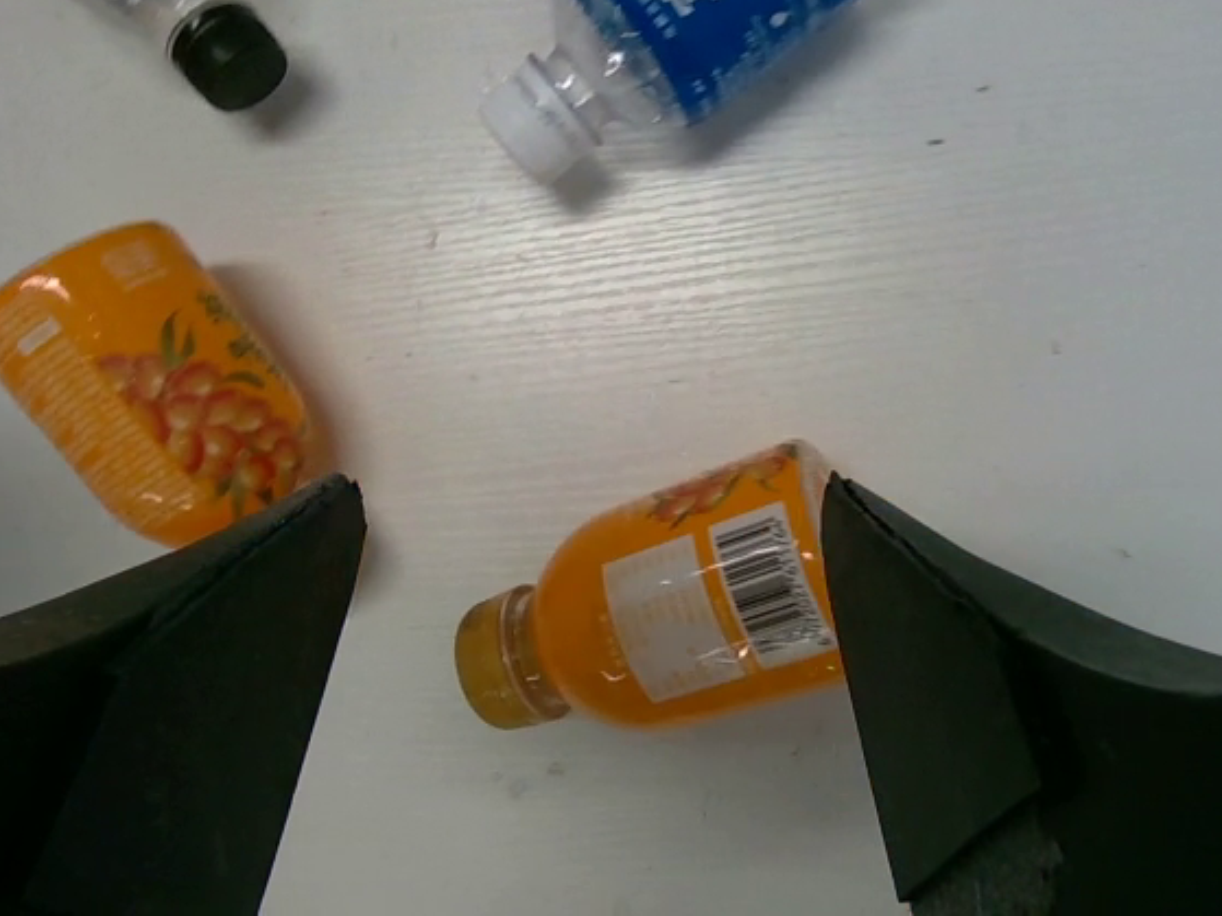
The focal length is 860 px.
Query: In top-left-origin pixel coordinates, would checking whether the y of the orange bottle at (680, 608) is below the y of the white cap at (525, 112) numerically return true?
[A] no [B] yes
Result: [A] no
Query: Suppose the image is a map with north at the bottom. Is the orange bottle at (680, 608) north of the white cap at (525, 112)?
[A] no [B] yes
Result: [B] yes
